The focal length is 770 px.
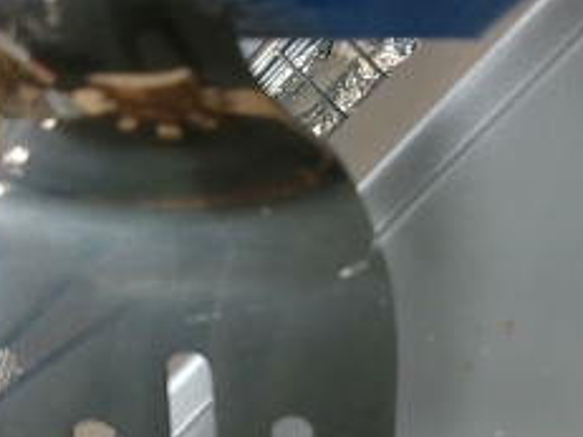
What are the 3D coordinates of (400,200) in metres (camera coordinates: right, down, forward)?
(0.020, -0.003, 0.141)

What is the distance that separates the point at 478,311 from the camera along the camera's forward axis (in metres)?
0.15

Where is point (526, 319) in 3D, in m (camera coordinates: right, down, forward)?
(0.044, 0.019, 0.146)

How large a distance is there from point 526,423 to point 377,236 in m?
0.05

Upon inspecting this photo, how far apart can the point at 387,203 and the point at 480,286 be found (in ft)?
0.08

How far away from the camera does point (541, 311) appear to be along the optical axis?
145 mm

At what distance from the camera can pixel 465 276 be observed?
144 mm

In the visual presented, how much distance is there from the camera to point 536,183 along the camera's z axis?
0.458 feet

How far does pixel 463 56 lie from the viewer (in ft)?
0.46

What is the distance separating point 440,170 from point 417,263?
1.8cm

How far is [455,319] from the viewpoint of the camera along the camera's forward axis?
0.479 feet

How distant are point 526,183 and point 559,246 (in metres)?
0.01

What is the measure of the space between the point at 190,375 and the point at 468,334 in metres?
0.05

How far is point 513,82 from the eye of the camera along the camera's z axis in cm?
13.6

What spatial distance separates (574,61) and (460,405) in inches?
2.66

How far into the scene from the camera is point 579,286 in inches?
5.67

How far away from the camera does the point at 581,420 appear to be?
0.15 m

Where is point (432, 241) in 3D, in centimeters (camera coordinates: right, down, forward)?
(2.6, 0.4, 14.2)
